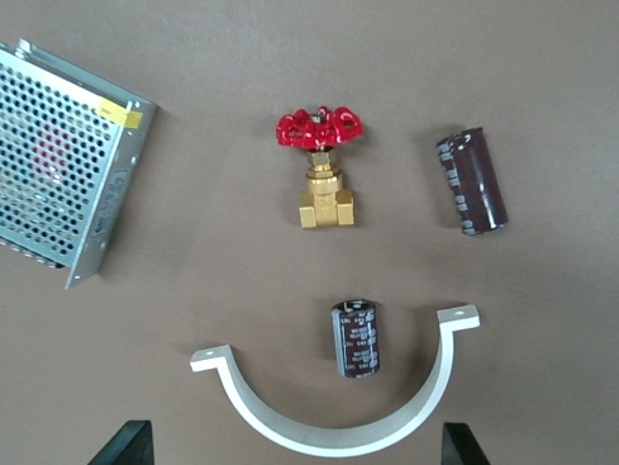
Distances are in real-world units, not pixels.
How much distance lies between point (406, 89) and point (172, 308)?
8.76 inches

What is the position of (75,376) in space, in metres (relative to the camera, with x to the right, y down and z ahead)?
(-0.181, 0.112, 0.378)

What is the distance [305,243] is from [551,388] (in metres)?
0.205

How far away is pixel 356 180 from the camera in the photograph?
1.079 ft

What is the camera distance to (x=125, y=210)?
0.350m

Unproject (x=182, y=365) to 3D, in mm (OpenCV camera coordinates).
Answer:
(-95, 100, 367)

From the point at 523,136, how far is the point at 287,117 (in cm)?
15.1

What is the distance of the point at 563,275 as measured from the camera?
0.325 metres

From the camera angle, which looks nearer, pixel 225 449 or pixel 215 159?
pixel 215 159

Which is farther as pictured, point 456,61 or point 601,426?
point 601,426

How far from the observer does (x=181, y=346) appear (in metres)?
0.364

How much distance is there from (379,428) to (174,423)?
0.523 feet

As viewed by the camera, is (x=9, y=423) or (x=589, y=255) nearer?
(x=589, y=255)

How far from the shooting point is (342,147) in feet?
1.070

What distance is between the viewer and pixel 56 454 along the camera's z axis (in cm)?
39.3

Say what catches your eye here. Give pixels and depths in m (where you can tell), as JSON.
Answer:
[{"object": "longer brown capacitor", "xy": [474, 183], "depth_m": 0.295}, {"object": "grey mesh box", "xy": [38, 159]}, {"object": "white curved bracket", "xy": [336, 440], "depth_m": 0.351}, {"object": "small black capacitor", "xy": [355, 336], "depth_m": 0.319}, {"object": "red handle", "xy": [322, 131], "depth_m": 0.284}]

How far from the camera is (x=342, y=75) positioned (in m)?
0.318

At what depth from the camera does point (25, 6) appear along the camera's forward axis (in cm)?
33.1
